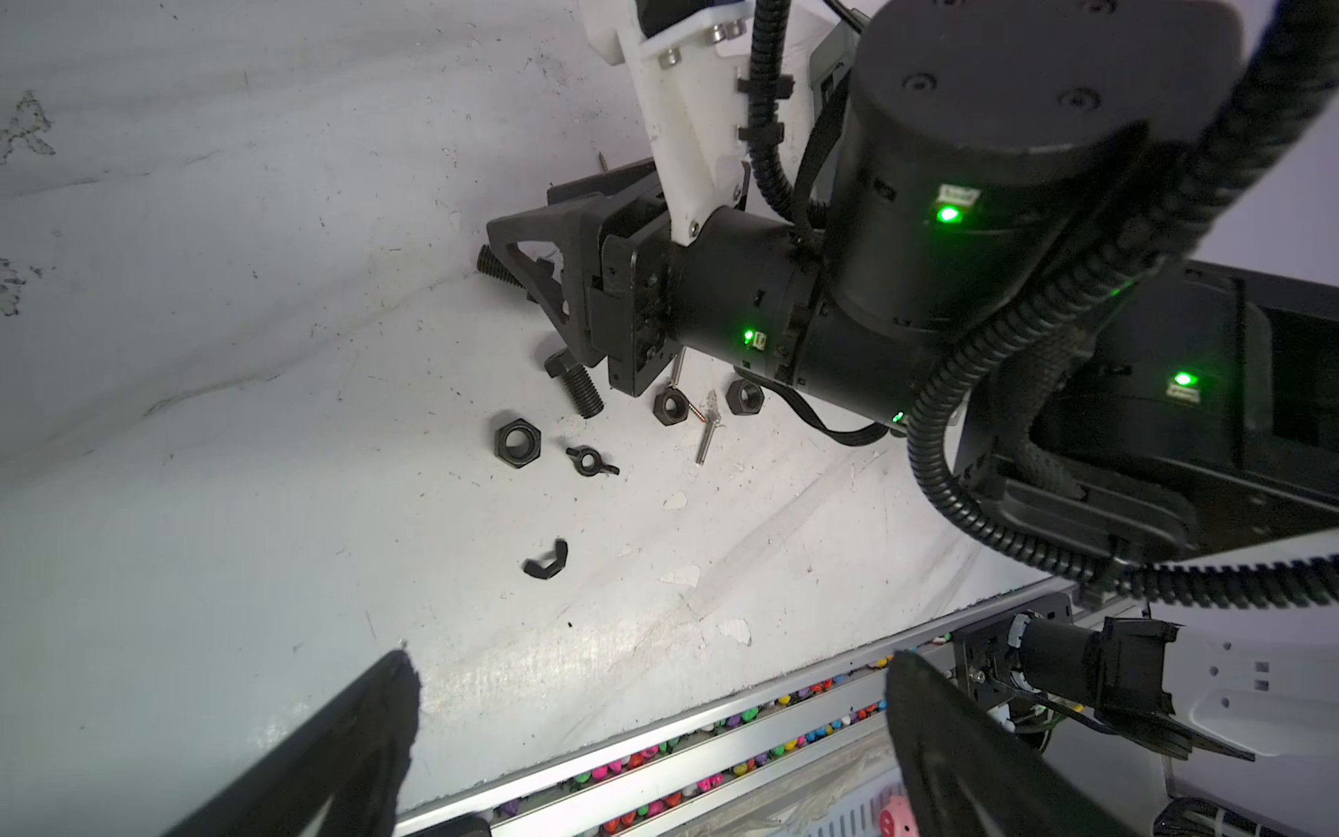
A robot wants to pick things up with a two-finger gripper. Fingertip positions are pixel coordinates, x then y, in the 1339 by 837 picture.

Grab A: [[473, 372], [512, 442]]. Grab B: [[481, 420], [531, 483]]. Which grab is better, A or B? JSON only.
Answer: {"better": "B", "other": "finger_hits_object"}

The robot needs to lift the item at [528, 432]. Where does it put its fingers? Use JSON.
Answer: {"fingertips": [[498, 409], [536, 476]]}

